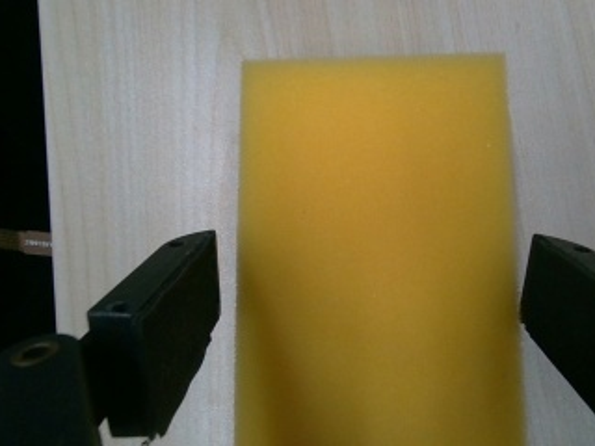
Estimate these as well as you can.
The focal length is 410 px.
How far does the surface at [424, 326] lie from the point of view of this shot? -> 80 millimetres
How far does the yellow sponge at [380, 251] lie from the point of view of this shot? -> 81 millimetres
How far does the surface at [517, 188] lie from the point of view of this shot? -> 128 millimetres
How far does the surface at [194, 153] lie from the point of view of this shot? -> 145 millimetres
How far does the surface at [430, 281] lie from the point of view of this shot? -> 80 millimetres
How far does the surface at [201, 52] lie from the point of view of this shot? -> 148 millimetres
